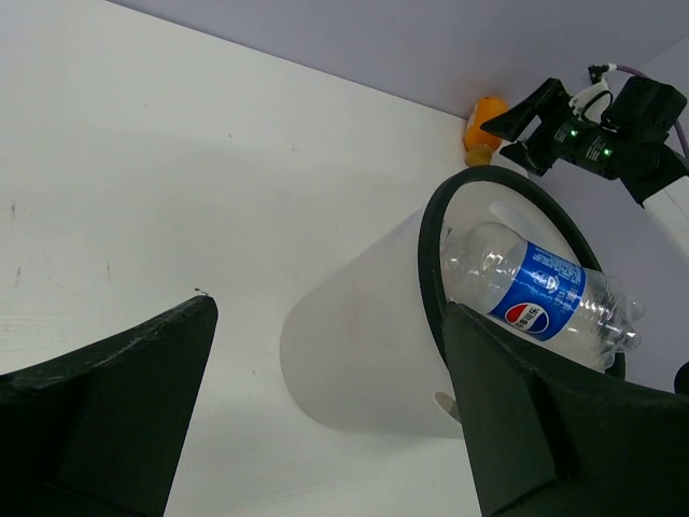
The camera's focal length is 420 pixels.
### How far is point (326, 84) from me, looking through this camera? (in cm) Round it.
61 centimeters

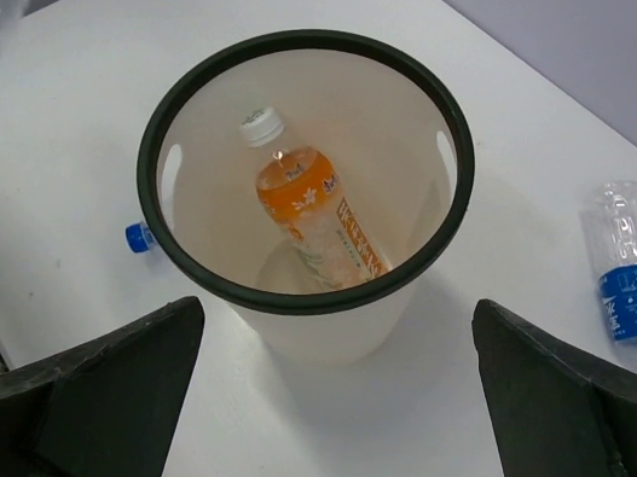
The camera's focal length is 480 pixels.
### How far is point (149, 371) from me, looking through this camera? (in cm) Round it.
12 centimeters

